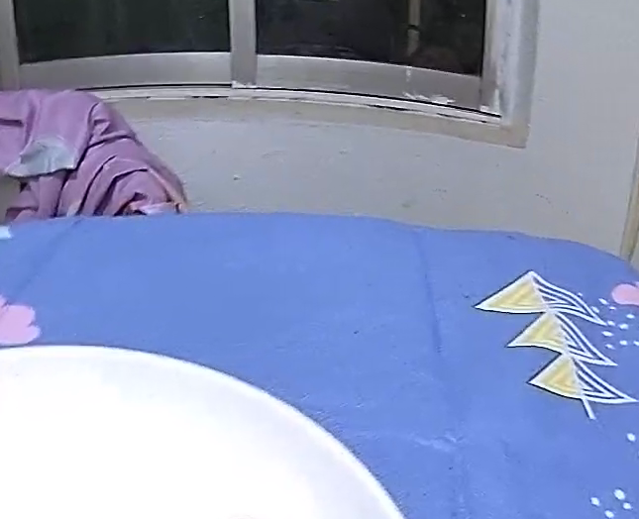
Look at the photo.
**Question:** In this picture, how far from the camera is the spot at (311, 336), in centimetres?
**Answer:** 32.7 cm

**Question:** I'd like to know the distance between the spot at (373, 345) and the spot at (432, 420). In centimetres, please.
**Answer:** 6.3 cm

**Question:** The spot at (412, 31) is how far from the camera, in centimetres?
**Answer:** 129.7 cm

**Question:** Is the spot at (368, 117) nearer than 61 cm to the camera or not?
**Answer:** Nope

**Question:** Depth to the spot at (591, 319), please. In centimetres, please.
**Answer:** 38.5 cm

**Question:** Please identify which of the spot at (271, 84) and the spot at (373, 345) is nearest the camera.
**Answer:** The spot at (373, 345)

